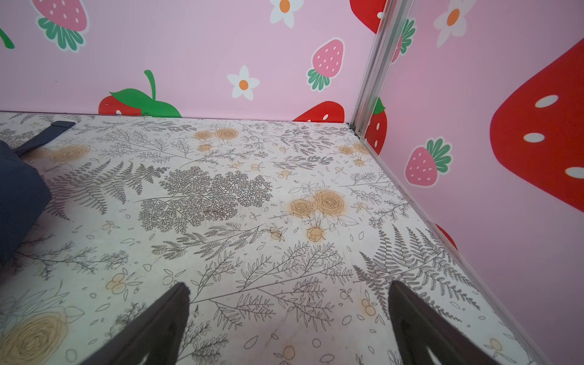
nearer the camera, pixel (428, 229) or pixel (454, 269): Pixel (454, 269)
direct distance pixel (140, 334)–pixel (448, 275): 27 centimetres
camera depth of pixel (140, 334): 7 centimetres
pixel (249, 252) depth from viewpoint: 21 centimetres
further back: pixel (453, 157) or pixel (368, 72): Pixel (368, 72)
